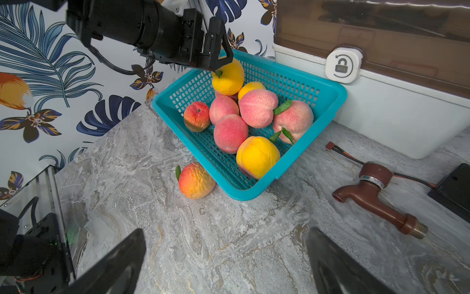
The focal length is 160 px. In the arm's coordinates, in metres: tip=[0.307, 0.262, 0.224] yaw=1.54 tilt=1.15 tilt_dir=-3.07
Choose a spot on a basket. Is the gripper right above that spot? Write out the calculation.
Basket: at (253, 194)
Going straight down, the gripper lands at: (258, 268)
Offset right in the image ≈ 0.010 m (measured parallel to the ground, though from here the point appears left of the landing spot)
Offset up in the image ≈ 0.069 m
Image right, in the arm's axes = (cos(yaw), sin(yaw)) = (cos(1.54), sin(1.54)) = (0.031, 1.000)
Image up, in the arm's axes = (-sin(yaw), cos(yaw)) = (-1.000, 0.031)
Move = offset right × image right + offset up × image up = 0.010 × (0.031, 1.000) + 0.069 × (-1.000, 0.031) = (-0.069, 0.012) m
New position = tip + move = (0.307, 0.262) + (-0.069, 0.012) = (0.238, 0.274) m
Length of the move = √((-0.069)² + 0.012²) = 0.070 m
Lined up (within 0.02 m)? 0.070 ≥ 0.02, so no
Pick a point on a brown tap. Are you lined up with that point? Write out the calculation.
Brown tap: at (368, 194)
Going straight down, the gripper lands at: (258, 268)
Offset right in the image ≈ 0.181 m
Offset up in the image ≈ 0.086 m
Image right, in the arm's axes = (cos(yaw), sin(yaw)) = (cos(1.54), sin(1.54)) = (0.031, 1.000)
Image up, in the arm's axes = (-sin(yaw), cos(yaw)) = (-1.000, 0.031)
Move = offset right × image right + offset up × image up = 0.181 × (0.031, 1.000) + 0.086 × (-1.000, 0.031) = (-0.080, 0.184) m
New position = tip + move = (0.307, 0.262) + (-0.080, 0.184) = (0.227, 0.446) m
Length of the move = √((-0.080)² + 0.184²) = 0.201 m
Lined up (within 0.02 m)? 0.201 ≥ 0.02, so no
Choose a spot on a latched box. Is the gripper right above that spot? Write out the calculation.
Latched box: at (381, 114)
Going straight down, the gripper lands at: (258, 268)
Offset right in the image ≈ 0.230 m
Offset up in the image ≈ 0.188 m
Image right, in the arm's axes = (cos(yaw), sin(yaw)) = (cos(1.54), sin(1.54)) = (0.031, 1.000)
Image up, in the arm's axes = (-sin(yaw), cos(yaw)) = (-1.000, 0.031)
Move = offset right × image right + offset up × image up = 0.230 × (0.031, 1.000) + 0.188 × (-1.000, 0.031) = (-0.181, 0.236) m
New position = tip + move = (0.307, 0.262) + (-0.181, 0.236) = (0.126, 0.498) m
Length of the move = √((-0.181)² + 0.236²) = 0.297 m
Lined up (within 0.02 m)? 0.297 ≥ 0.02, so no
